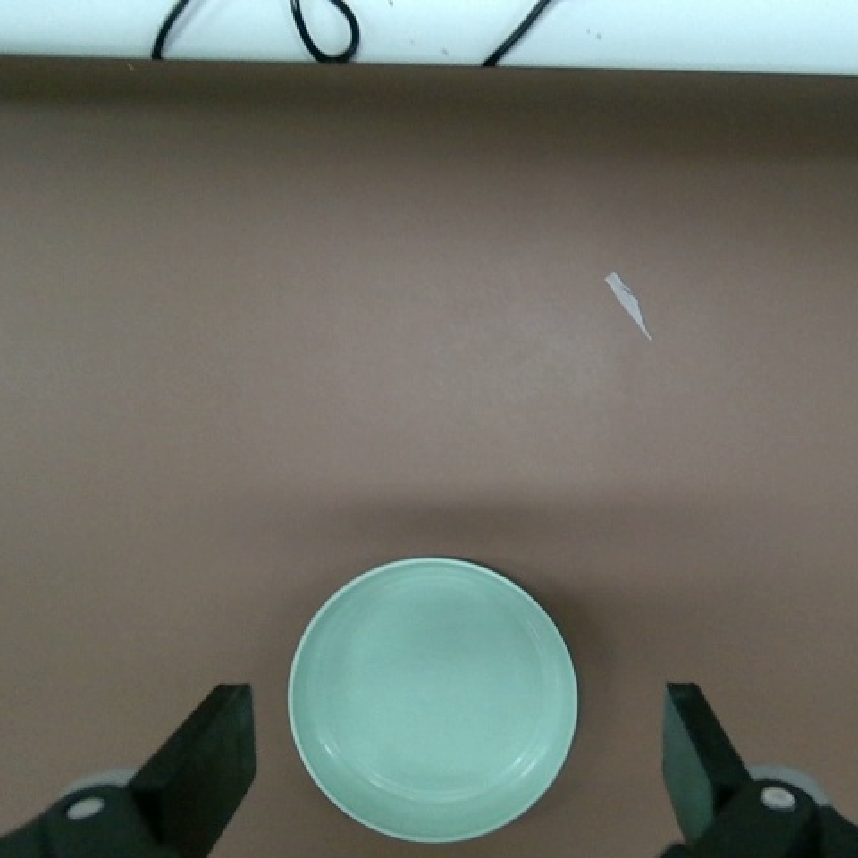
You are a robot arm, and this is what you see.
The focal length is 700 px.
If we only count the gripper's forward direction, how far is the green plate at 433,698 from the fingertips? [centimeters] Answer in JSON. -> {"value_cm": 31.7}
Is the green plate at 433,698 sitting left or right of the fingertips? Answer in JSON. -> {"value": "left"}
